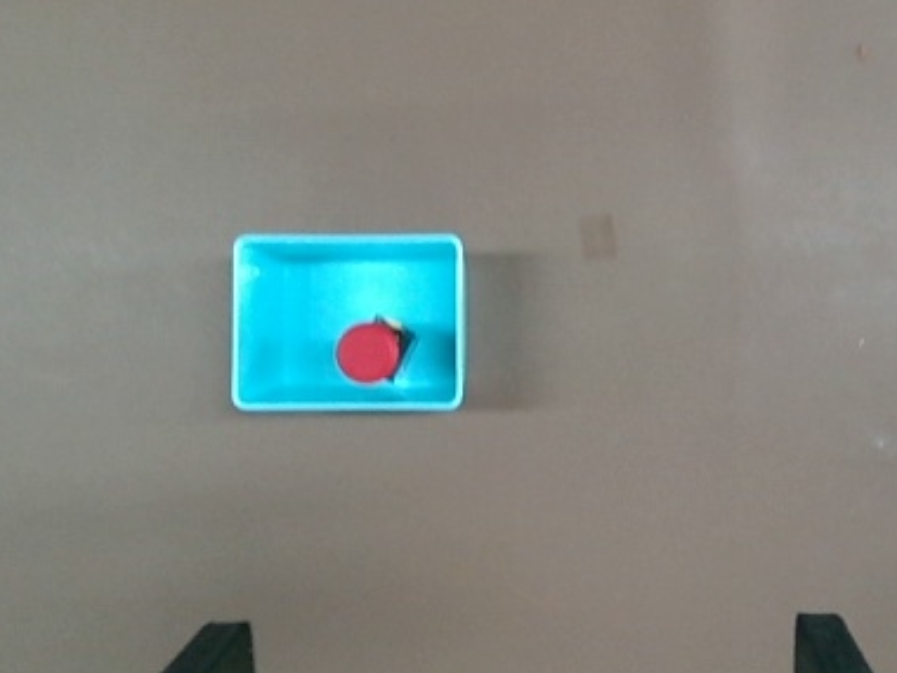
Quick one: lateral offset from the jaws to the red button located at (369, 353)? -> left: 12.3 cm
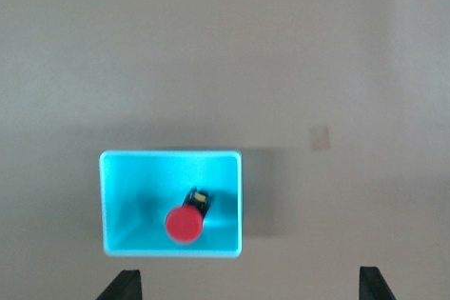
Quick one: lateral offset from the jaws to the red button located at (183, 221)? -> left: 8.3 cm
